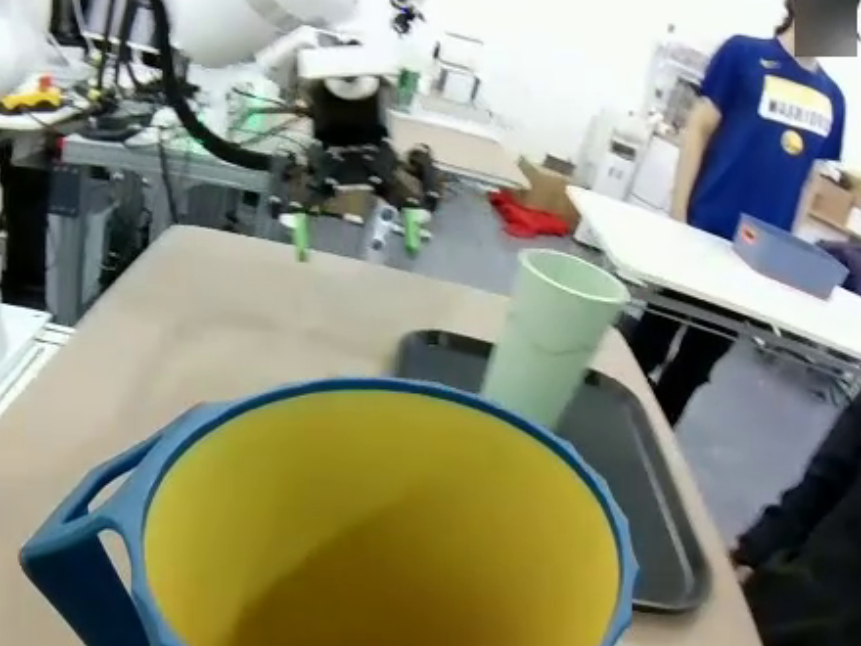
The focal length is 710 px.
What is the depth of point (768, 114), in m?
1.523
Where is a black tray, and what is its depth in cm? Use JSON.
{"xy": [603, 423], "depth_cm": 67.3}
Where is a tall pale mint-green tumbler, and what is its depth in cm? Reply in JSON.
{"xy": [564, 306], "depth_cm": 49.8}
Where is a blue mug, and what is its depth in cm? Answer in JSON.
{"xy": [376, 599], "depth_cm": 15.0}
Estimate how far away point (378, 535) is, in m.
0.142
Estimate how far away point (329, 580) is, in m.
0.147
